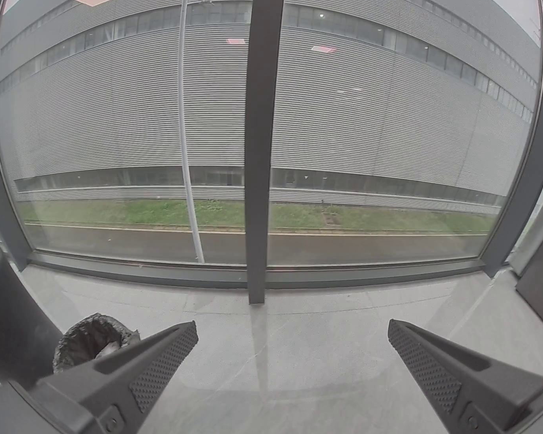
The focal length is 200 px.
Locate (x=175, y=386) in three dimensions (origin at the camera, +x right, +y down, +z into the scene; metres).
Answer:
(-0.304, 0.512, 0.484)

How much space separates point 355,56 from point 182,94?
551 mm

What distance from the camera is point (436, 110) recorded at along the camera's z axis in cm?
57.3

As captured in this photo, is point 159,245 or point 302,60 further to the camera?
point 159,245

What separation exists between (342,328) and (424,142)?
0.78m

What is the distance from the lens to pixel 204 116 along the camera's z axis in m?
0.61

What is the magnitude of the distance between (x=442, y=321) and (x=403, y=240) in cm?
41.8

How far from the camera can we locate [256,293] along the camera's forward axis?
2.471 feet

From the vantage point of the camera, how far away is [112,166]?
2.193ft

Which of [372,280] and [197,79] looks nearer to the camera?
[197,79]

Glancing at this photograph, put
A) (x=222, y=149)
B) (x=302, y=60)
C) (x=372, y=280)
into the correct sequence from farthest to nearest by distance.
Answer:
(x=372, y=280)
(x=222, y=149)
(x=302, y=60)

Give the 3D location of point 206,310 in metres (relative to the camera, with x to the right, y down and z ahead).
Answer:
(-0.262, 0.363, 0.752)

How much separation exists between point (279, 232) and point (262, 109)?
48.2 cm

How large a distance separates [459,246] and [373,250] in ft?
1.94

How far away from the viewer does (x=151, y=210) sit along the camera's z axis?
0.76m

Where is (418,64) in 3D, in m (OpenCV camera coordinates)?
(0.490, -0.530, 0.500)

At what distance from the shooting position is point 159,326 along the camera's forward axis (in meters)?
0.66

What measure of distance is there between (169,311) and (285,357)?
1.577 feet

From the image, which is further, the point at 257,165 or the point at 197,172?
the point at 197,172

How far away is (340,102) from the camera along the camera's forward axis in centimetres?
57.9

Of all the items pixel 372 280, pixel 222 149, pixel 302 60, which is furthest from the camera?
pixel 372 280

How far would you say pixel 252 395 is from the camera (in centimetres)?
48.4

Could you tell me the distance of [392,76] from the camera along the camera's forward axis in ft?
1.74
